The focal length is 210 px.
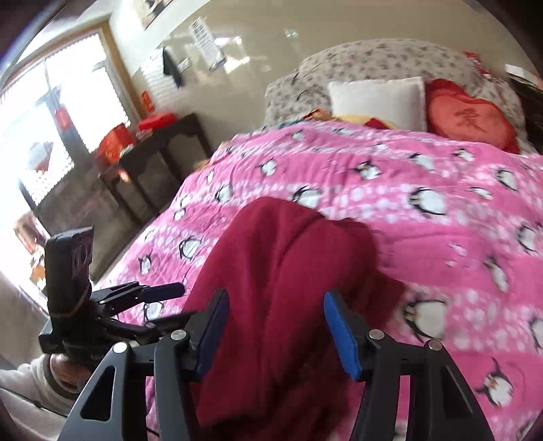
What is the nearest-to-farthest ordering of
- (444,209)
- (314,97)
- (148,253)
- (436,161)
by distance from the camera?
(444,209) < (436,161) < (148,253) < (314,97)

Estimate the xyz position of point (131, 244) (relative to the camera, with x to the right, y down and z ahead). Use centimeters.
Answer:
(-162.4, 3.6, 200.5)

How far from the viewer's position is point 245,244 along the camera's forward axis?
0.212 m

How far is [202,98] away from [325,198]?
70.38 inches

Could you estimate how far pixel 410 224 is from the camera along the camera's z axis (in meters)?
0.212

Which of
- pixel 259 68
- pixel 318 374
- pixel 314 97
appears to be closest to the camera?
pixel 318 374

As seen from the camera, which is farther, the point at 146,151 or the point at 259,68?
the point at 146,151

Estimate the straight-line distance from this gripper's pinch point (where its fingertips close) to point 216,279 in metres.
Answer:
0.100

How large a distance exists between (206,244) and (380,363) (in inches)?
13.68

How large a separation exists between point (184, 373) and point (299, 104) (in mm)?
1068

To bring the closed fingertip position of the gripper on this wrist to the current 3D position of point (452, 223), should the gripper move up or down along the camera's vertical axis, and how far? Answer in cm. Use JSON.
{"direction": "up", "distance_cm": 5.6}

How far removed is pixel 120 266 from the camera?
40.1cm

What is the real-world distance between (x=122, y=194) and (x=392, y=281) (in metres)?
2.502

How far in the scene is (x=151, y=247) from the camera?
1.316ft

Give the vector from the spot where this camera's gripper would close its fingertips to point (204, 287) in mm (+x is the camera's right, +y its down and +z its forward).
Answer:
(-75, 14, 83)

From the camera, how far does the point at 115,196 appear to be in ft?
5.854

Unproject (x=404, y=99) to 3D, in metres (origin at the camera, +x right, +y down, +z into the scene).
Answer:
(0.484, -0.517, 0.520)

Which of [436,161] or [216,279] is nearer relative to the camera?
[216,279]

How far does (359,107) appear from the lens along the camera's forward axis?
0.628m

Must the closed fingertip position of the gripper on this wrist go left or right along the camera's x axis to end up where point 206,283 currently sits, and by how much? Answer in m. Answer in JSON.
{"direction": "left", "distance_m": 0.072}

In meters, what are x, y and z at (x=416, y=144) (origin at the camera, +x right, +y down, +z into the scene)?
(0.289, -0.196, 0.315)

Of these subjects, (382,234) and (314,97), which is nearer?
(382,234)

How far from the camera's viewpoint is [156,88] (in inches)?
60.14

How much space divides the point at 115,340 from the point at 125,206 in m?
2.412

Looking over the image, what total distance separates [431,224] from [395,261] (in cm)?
6.5

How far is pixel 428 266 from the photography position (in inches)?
7.08
